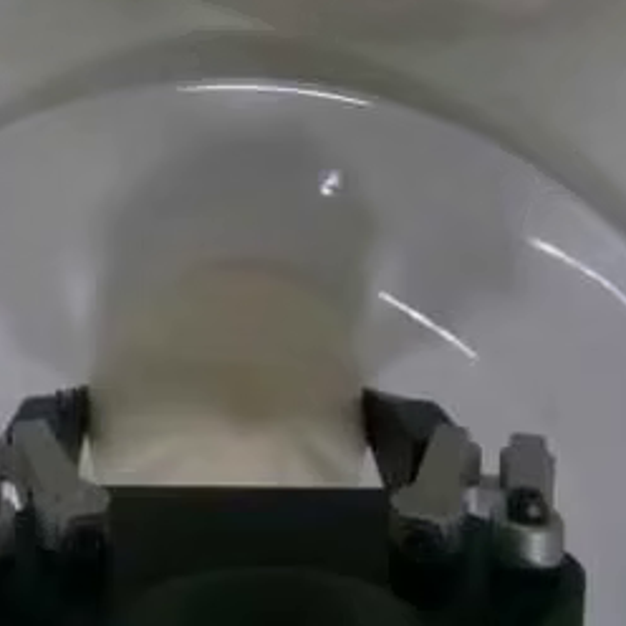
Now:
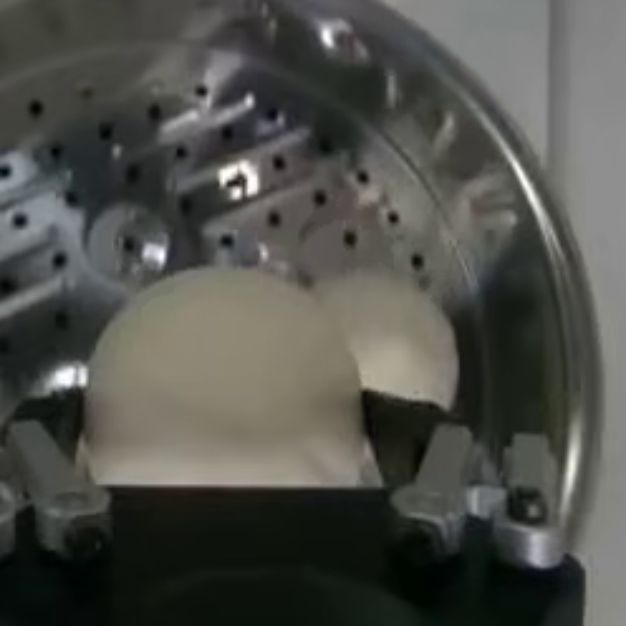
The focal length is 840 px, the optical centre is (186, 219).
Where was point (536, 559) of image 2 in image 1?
on the gripper
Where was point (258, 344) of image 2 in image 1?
moved
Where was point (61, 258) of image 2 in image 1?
out of view
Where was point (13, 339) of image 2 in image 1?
out of view
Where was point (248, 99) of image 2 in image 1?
out of view
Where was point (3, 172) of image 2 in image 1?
out of view
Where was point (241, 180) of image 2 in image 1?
out of view
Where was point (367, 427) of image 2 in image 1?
on the gripper
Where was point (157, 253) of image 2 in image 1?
out of view
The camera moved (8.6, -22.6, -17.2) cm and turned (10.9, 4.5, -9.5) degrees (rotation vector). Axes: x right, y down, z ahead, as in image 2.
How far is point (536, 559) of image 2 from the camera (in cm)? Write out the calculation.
Same point in image 1: it moves with the camera, so can't triangulate
Depth ≈ 14.8 cm
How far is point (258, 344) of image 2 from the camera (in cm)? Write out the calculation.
Same point in image 1: it moved, so can't triangulate
Depth ≈ 23.2 cm
